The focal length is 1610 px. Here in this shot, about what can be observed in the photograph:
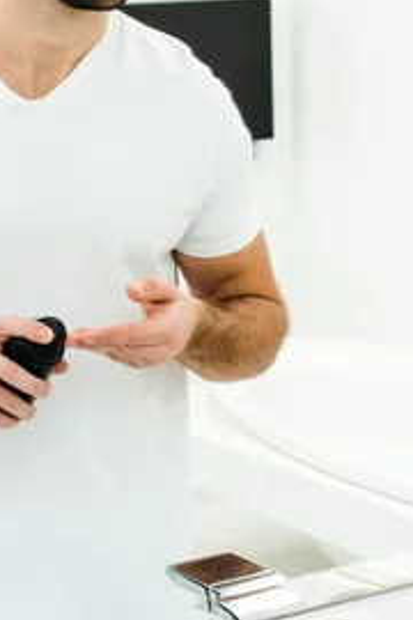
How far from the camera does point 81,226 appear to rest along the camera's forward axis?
122cm

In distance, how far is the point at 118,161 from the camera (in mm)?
1241

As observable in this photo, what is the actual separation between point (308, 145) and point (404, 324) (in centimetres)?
20

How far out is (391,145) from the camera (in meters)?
1.43

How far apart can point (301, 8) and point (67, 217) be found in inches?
11.1

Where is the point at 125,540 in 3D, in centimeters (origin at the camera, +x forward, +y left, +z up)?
(131, 7, -18)

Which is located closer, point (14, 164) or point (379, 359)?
point (14, 164)

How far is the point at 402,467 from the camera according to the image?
145 centimetres

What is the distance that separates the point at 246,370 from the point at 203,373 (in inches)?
1.7

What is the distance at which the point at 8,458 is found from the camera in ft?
4.09

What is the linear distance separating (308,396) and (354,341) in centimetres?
7

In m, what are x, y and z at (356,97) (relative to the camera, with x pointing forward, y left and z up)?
(1.40, -0.13, 0.19)

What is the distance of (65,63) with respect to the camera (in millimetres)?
1220

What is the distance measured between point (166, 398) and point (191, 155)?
196mm

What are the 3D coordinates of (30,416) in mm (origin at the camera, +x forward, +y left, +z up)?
(1244, 134, -81)

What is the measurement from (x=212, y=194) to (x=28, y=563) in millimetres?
324

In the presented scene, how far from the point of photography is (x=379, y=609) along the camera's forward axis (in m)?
1.43

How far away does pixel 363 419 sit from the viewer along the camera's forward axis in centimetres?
144

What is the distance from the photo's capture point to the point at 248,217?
52.3 inches
